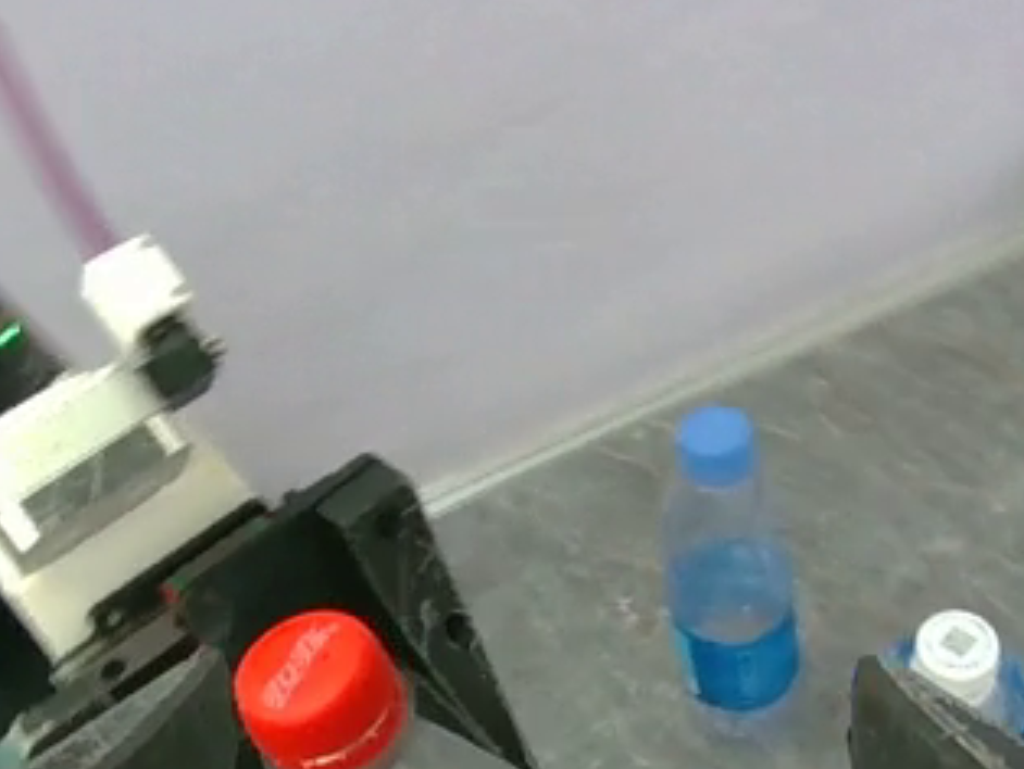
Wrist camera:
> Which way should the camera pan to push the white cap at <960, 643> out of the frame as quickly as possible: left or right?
Left
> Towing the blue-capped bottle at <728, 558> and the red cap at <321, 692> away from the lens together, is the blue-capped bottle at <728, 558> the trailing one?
No
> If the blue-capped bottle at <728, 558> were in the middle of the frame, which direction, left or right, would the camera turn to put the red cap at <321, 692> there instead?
Left
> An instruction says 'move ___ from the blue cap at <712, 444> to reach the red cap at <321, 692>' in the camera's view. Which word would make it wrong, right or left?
Right
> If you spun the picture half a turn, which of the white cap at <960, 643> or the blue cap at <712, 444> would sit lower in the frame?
The blue cap
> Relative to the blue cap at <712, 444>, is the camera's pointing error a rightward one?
No
